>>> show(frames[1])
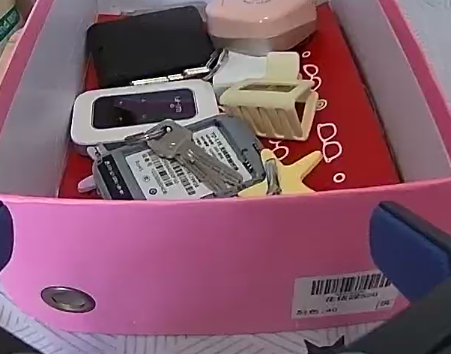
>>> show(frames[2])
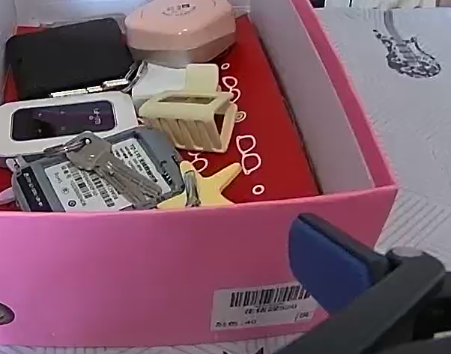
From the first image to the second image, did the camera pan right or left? right
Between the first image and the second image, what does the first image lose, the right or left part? right
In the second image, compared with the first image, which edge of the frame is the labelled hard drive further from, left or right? right
